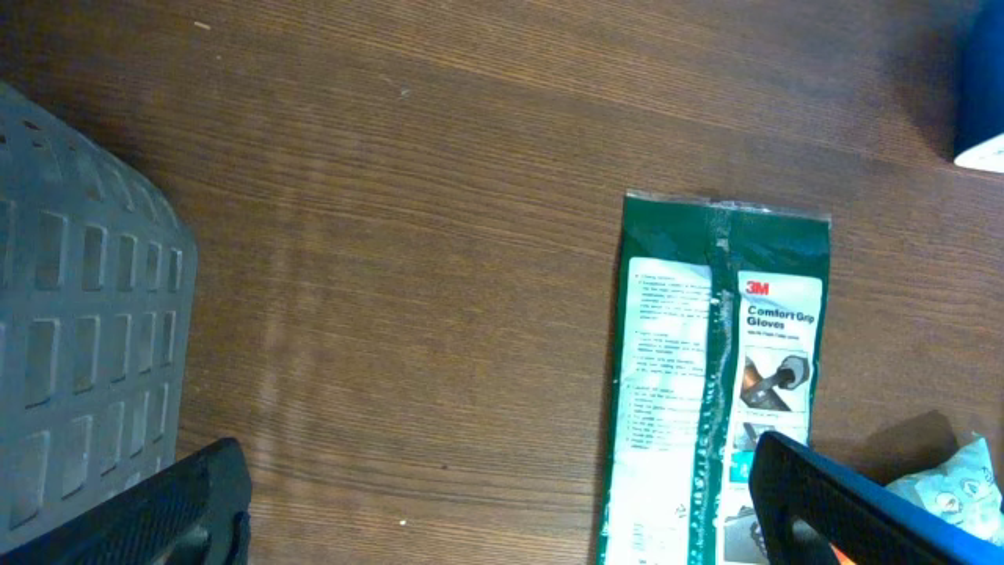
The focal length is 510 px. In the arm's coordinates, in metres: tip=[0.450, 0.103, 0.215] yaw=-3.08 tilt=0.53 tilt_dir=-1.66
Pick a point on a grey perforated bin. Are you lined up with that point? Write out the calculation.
Grey perforated bin: pixel (96, 240)
Going straight down, the gripper lands at: (467, 362)
Offset right in the picture: about -0.151 m
Offset up in the picture: about 0.055 m
Picture right, in the arm's axes = (cos(yaw), sin(yaw)) = (cos(-3.08), sin(-3.08)) = (-0.998, -0.062)
Picture up, in the arm's axes = (-sin(yaw), cos(yaw)) = (0.062, -0.998)
Move = offset right * picture right + offset up * picture up = -0.151 * (-0.998, -0.062) + 0.055 * (0.062, -0.998) = (0.154, -0.046) m
Target = tip + move = (0.450, 0.103) + (0.154, -0.046) = (0.604, 0.057) m
Distance to move = sqrt(0.154^2 + (-0.046)^2) = 0.161 m
Lined up (within 0.02 m)? 0.161 >= 0.02, so no
